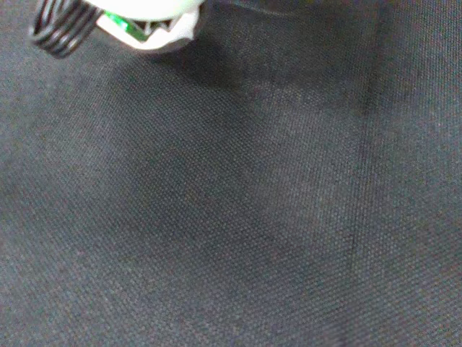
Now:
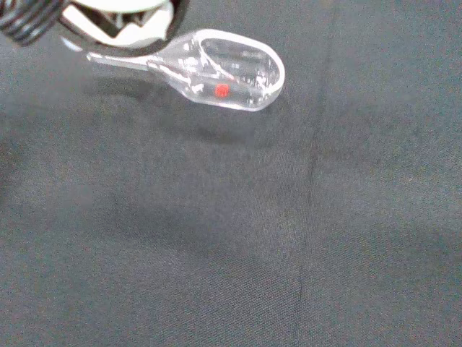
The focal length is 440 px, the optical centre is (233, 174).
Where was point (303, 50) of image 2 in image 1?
out of view
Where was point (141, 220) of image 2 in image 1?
[27, 186]
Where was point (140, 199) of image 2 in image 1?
[34, 147]
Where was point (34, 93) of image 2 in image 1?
out of view
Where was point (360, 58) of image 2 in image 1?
out of view
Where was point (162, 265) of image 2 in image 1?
[51, 278]
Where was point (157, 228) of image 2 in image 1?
[56, 203]
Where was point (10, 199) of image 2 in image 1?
out of view
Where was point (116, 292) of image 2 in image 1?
out of view
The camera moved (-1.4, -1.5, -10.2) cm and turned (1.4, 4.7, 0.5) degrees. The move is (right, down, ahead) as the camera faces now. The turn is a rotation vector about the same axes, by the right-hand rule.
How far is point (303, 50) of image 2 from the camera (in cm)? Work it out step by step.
Match in image 1: out of view, so can't triangulate
Depth by eye ≈ 26.3 cm
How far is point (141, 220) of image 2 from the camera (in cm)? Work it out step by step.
Match in image 1: (27, 186)
Lens distortion: small
Corrected for the turn = (27, 186) rotated by (-1.4, -4.7, -0.5) degrees = (-19, 200)
Disparity in x = -19 - 141 = -160 px
Pixels from centre = -19 - 233 = -252 px
Depth = (focal length * move right - pixels from centre * move ahead) / disparity = (440 * (-1.4) - (-252) * (-10.2)) / (-160) = (-616 - 2570.4) / (-160) = -3186.4 / (-160) = 19.9 cm
